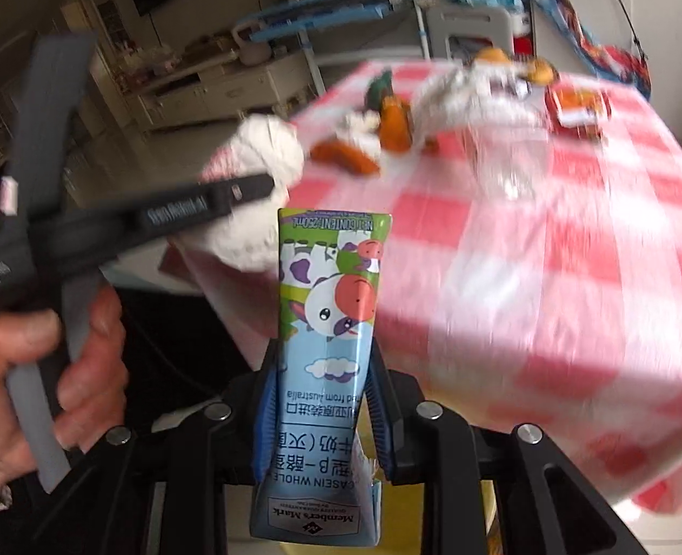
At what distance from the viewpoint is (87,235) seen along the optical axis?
0.09 metres

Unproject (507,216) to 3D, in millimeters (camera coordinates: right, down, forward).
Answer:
(122, -43, 218)

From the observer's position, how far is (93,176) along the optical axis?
2039 mm

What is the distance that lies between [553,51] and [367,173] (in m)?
1.14

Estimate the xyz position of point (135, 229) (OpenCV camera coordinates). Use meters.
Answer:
(-0.077, -0.018, 0.108)

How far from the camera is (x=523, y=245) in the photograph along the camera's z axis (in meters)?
0.20

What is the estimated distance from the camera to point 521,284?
179mm

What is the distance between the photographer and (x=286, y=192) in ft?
0.68

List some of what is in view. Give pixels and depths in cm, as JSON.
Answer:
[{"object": "red snack packet", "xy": [577, 105], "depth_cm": 23.7}, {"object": "milk carton", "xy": [329, 338], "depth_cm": 9.8}]

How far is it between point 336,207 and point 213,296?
13.7cm

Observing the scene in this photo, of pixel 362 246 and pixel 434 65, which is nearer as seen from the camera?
pixel 362 246

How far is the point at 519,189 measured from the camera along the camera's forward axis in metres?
0.22

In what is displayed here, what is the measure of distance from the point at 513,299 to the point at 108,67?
4.19m

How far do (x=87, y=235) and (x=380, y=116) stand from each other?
0.966 feet

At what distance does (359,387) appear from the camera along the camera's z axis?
0.316 feet

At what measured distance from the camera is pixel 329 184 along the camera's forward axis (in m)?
0.29

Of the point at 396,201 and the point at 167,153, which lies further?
the point at 167,153

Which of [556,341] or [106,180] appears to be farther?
[106,180]
